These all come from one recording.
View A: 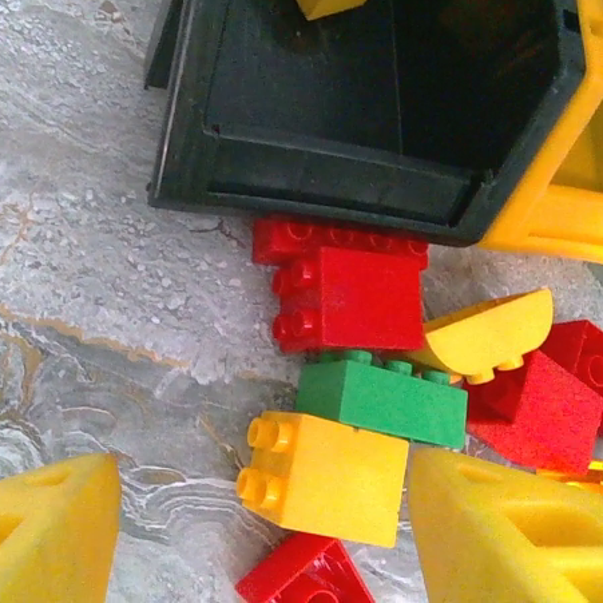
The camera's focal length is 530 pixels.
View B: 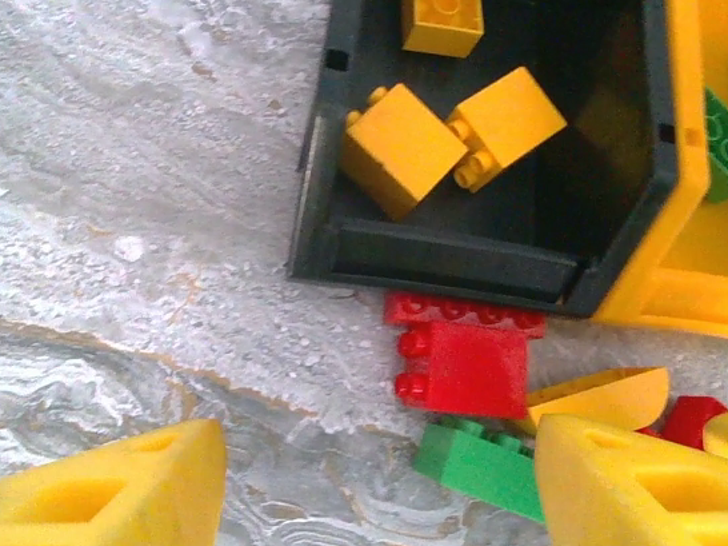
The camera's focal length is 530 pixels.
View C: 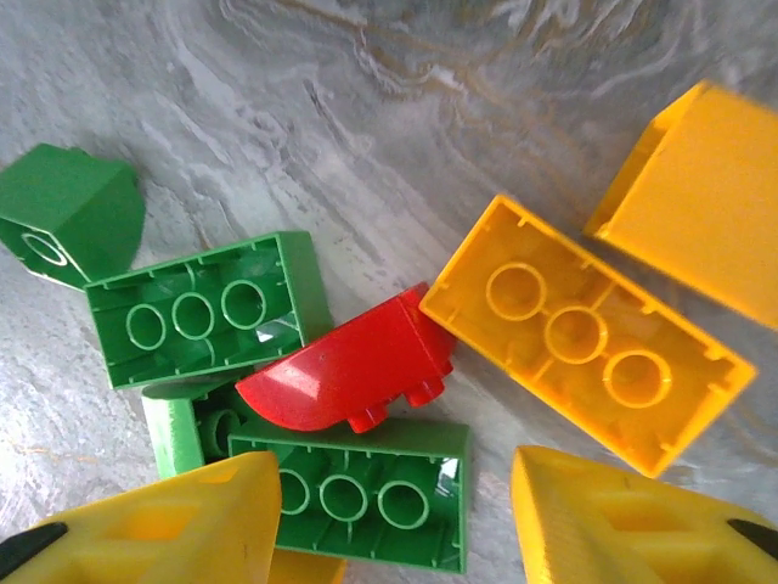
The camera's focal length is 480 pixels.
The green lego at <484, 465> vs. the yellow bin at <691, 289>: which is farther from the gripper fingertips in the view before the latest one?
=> yellow bin
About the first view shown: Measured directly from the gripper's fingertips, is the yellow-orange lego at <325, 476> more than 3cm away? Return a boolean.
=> True
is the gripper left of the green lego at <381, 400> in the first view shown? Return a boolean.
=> True
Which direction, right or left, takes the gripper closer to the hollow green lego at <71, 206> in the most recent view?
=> left
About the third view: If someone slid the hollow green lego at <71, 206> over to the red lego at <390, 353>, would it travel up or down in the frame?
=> down
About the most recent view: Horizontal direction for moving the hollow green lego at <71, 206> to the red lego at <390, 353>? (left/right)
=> right
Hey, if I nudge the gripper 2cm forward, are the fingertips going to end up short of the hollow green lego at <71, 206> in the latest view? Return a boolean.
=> True
